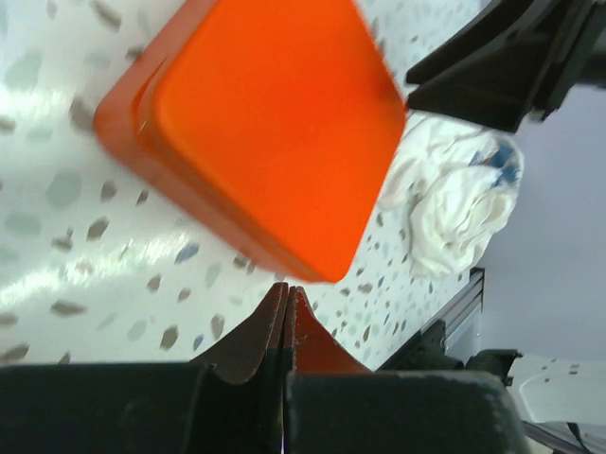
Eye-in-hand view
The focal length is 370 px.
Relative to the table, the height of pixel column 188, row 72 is 7 cm.
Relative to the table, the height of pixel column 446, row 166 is 3 cm.
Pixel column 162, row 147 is 6 cm above the table.
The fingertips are 13 cm off the table.
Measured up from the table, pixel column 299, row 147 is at 7 cm.
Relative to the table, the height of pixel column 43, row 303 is 0 cm.
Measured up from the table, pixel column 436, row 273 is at 3 cm.
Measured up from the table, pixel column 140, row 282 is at 0 cm.
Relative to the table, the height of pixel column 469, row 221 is 6 cm.
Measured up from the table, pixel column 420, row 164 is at 2 cm.
